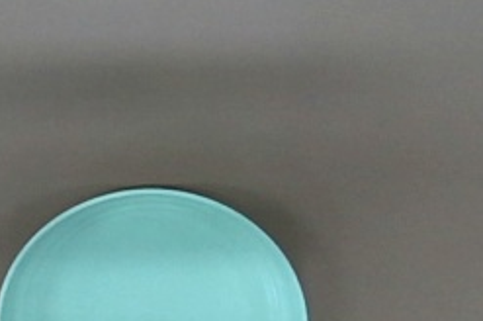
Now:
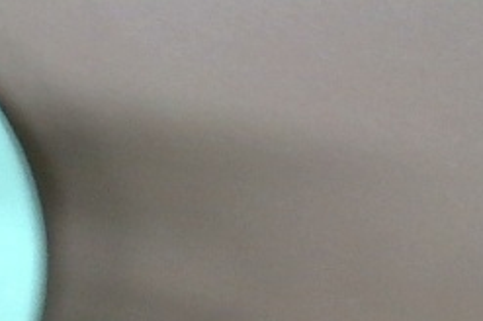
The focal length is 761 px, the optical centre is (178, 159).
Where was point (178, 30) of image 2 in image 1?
[349, 154]
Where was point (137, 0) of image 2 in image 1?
[324, 144]
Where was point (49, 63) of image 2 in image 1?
[282, 187]
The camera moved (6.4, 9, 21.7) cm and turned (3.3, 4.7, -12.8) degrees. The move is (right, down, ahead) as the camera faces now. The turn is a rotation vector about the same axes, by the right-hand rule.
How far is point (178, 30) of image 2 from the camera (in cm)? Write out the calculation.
Same point in image 1: (349, 154)
Lens distortion: small
With the camera's turn undone = (349, 154) rotated by (-3.3, -4.7, 12.8) degrees = (277, 228)
Disparity in y = 228 - 30 = 198 px
Pixels from centre = 228 - 159 = 69 px
Depth = (focal length × move down - pixels from centre × move ahead) / disparity = (761 × 9 - 69 × 21.7) / 198 = (6849 - 1497.3) / 198 = 5351.7 / 198 = 27.0 cm
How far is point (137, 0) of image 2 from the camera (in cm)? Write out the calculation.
Same point in image 1: (324, 144)
Lens distortion: small
With the camera's turn undone = (324, 144) rotated by (-3.3, -4.7, 12.8) degrees = (256, 213)
Disparity in y = 213 - 0 = 213 px
Pixels from centre = 213 - 159 = 54 px
Depth = (focal length × move down - pixels from centre × move ahead) / disparity = (761 × 9 - 54 × 21.7) / 213 = (6849 - 1171.8) / 213 = 5677.2 / 213 = 26.7 cm
